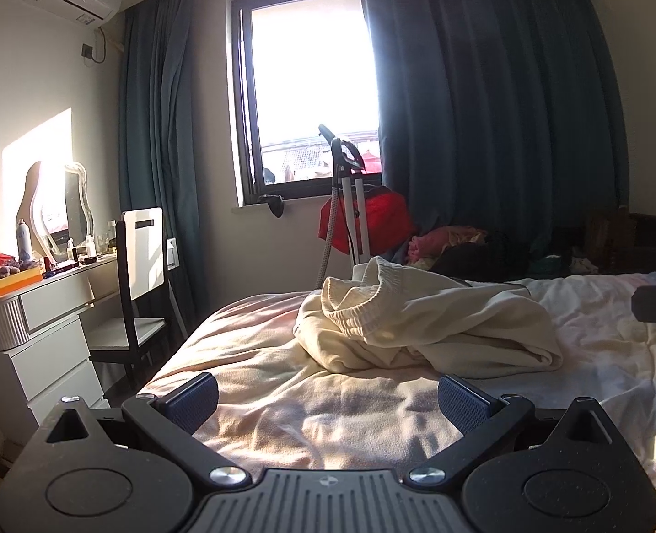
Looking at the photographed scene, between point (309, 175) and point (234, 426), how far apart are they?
1709mm

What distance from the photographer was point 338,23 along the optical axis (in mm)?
1643

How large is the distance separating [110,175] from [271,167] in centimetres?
101.8

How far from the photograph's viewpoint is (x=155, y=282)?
54.09 inches

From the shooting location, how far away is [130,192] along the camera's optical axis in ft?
5.965

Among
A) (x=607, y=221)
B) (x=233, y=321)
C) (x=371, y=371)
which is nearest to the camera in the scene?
(x=371, y=371)

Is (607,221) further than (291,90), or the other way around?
(291,90)

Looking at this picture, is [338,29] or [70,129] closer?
[70,129]

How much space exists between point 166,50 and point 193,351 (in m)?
1.967

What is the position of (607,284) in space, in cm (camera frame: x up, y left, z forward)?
(-2.7, -64.9, 59.0)

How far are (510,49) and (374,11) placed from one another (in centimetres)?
75.7

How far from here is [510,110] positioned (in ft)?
4.746

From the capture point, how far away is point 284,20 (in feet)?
5.565

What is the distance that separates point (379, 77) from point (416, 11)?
0.470 metres

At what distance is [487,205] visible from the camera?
5.205 ft

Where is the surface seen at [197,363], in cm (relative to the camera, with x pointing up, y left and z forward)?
(-14.6, 20.1, 47.7)

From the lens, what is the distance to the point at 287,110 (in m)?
1.828

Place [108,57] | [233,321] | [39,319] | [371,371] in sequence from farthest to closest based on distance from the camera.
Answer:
[108,57], [39,319], [233,321], [371,371]

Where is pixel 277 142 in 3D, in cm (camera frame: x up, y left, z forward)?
(73.3, 29.2, 188.5)

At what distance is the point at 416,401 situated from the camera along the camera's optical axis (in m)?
0.338

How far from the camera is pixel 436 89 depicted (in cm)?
147.4

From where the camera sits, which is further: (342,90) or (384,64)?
(342,90)

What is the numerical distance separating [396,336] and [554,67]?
193.5 cm
